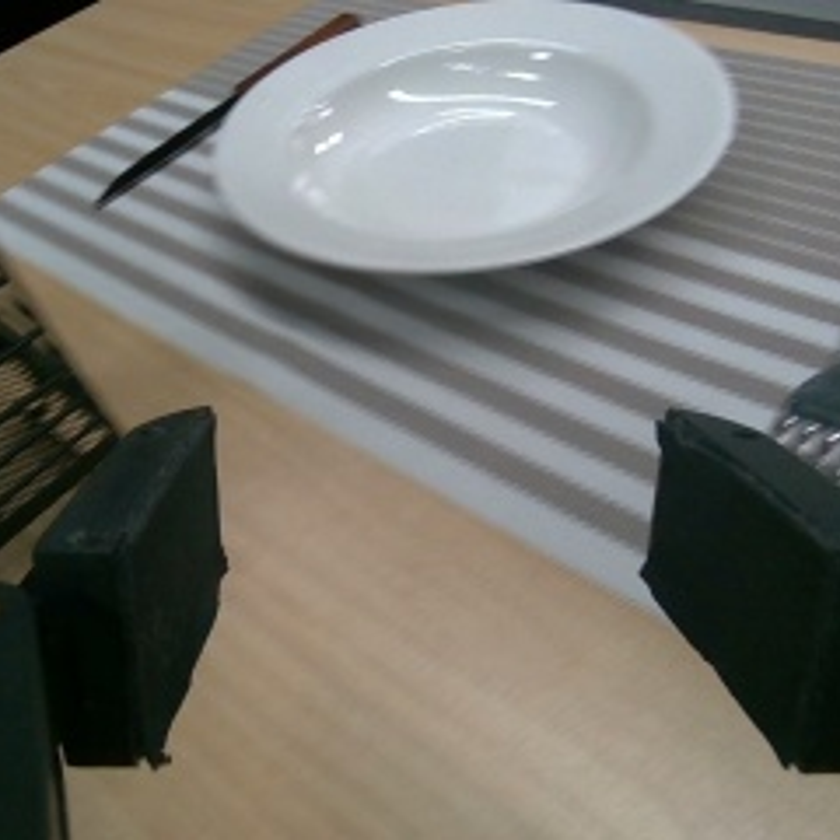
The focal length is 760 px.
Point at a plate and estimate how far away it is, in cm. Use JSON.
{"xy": [470, 131], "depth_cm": 35.2}
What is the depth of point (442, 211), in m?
0.314
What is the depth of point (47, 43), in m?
0.541
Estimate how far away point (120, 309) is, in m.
0.319
